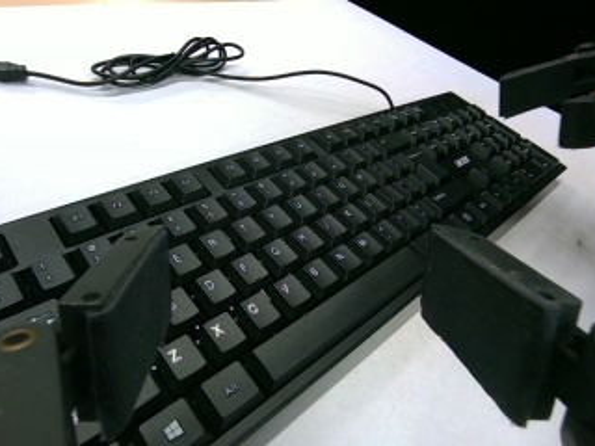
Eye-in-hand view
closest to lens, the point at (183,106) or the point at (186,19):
The point at (183,106)
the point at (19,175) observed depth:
20 cm
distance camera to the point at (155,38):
36 cm
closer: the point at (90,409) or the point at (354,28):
The point at (90,409)
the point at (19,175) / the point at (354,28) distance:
46 cm
